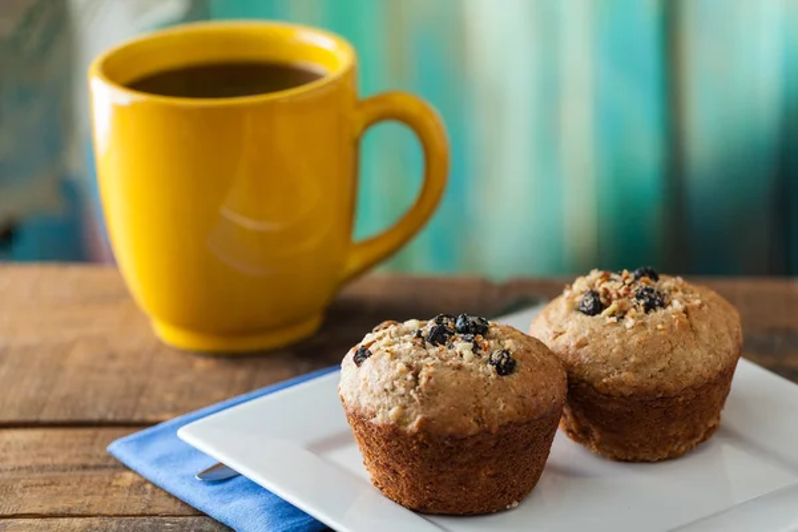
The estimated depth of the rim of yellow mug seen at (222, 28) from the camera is 67.4 cm.
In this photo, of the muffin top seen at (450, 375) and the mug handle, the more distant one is the mug handle.
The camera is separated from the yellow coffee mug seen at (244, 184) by 62.4 cm.
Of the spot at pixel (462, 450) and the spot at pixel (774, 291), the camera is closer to the spot at pixel (462, 450).
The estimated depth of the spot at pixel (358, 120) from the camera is 65.2 cm.
